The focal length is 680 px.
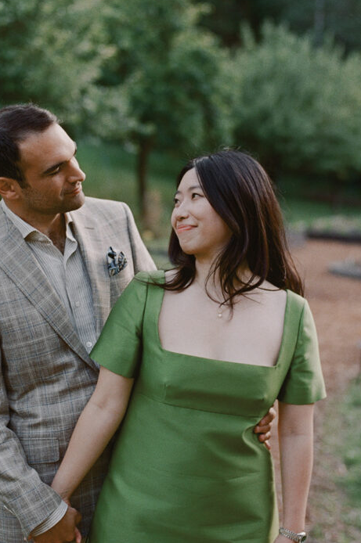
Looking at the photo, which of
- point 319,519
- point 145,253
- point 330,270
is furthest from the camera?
point 330,270

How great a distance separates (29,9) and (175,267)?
9529 millimetres

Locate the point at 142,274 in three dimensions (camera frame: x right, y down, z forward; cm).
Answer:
(-11, 1, 202)

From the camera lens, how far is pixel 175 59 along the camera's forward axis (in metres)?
15.5

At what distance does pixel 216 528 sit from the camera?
1946 millimetres

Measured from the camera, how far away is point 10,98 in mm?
11154

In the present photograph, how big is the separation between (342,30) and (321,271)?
2220 centimetres

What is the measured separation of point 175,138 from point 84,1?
210 inches

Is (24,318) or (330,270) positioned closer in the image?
(24,318)

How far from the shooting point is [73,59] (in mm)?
11127

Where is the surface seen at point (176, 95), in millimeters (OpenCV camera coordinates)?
(-91, -4155, 15852)

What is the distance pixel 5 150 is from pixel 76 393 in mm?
766

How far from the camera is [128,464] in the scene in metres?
1.98

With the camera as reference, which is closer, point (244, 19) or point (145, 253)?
point (145, 253)

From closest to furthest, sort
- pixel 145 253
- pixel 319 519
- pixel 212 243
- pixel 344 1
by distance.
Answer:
pixel 212 243 < pixel 145 253 < pixel 319 519 < pixel 344 1

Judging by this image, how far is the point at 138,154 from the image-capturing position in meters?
17.3

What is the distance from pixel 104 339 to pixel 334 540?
2.76 meters

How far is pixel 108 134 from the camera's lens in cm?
1323

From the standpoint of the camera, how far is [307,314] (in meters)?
2.00

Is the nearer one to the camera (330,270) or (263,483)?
(263,483)

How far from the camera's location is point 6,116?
1985mm

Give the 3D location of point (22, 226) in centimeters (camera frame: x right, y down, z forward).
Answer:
(-49, -14, 209)

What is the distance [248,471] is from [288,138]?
21.2 m
